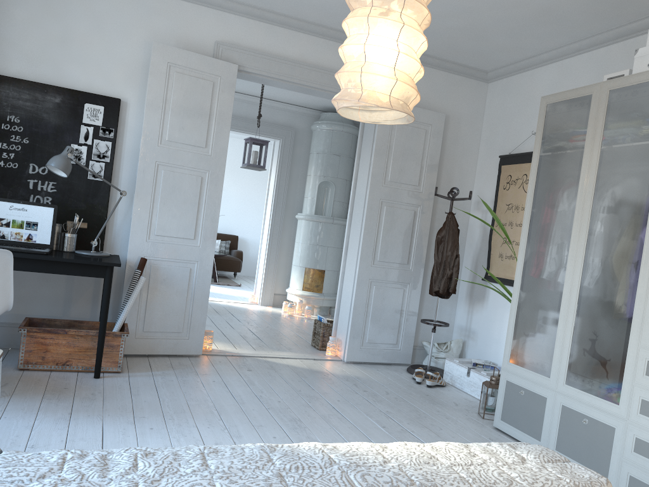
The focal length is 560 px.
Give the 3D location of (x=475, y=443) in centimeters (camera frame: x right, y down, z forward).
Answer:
(44, 56, 165)

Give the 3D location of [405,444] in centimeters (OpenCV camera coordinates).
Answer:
(21, 51, 149)

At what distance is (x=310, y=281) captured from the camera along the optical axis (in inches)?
296

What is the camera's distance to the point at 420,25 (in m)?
2.08

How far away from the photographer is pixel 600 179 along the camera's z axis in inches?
218

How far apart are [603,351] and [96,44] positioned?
484cm

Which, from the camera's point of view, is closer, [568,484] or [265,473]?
[265,473]

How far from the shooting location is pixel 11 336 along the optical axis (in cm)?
407

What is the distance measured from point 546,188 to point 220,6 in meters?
3.91

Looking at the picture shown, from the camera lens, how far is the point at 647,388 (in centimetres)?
271

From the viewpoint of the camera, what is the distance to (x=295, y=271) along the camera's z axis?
25.1 ft

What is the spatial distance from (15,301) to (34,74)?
1.63 meters

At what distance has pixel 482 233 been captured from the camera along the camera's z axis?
5216 millimetres

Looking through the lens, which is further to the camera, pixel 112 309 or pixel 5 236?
pixel 112 309

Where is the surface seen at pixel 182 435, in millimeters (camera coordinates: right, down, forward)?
(-724, 930, 2872)

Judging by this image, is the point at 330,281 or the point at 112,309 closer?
the point at 112,309

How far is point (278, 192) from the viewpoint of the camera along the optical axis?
780 cm

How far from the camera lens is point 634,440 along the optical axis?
108 inches

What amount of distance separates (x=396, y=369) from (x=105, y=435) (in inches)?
113

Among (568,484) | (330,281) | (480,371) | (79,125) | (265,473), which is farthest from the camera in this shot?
(330,281)

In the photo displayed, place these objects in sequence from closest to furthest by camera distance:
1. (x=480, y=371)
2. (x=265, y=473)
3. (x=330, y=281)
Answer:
(x=265, y=473) → (x=480, y=371) → (x=330, y=281)

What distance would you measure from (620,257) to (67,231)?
14.8 ft

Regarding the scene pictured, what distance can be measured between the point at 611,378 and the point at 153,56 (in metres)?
4.49
